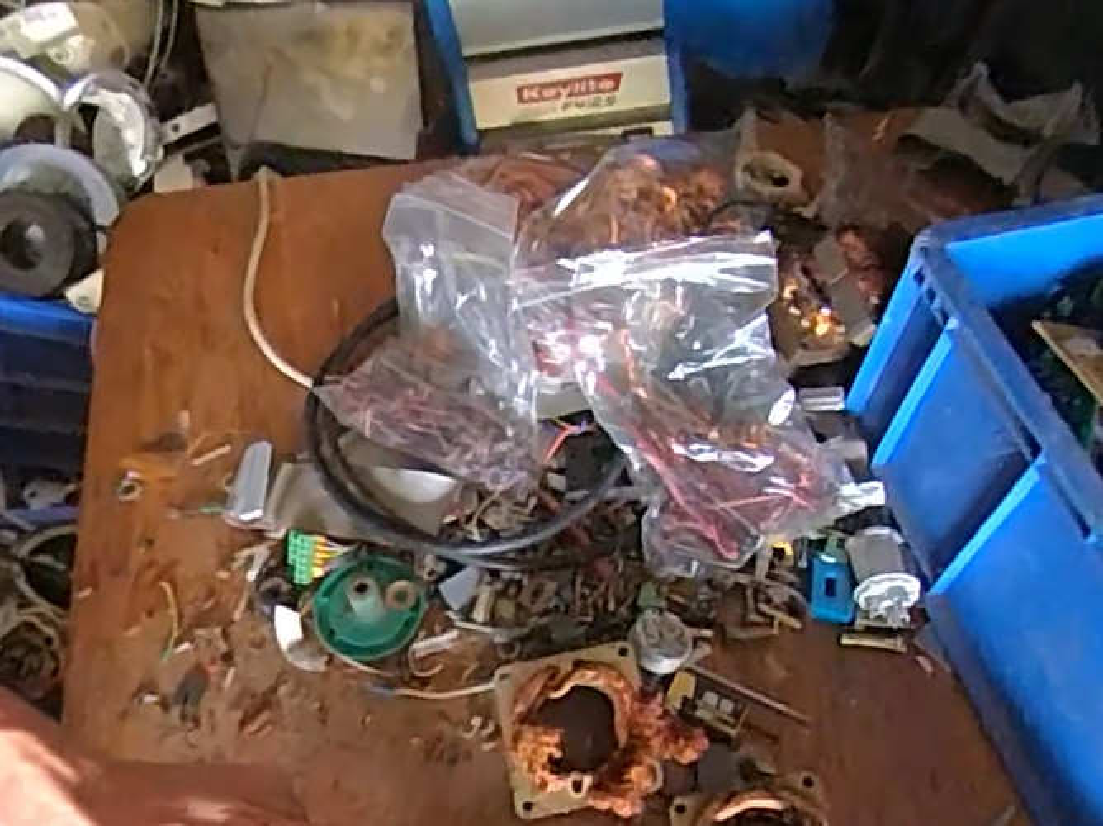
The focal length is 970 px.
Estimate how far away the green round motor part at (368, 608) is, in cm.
60.2
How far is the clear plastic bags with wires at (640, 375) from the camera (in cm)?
62.4
